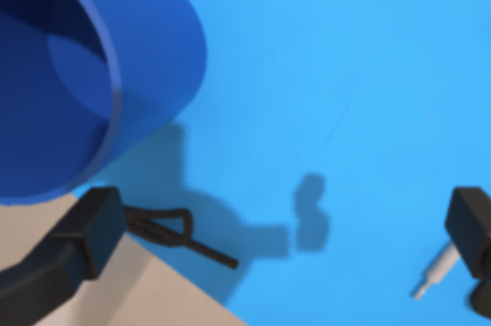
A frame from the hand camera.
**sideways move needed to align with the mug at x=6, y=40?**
Just about 13.1 centimetres left.

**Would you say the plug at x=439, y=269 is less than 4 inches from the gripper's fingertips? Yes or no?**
no

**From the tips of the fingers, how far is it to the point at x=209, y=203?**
It measures 13.3 centimetres.

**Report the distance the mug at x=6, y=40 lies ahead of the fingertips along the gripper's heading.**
8.8 centimetres from the fingertips.

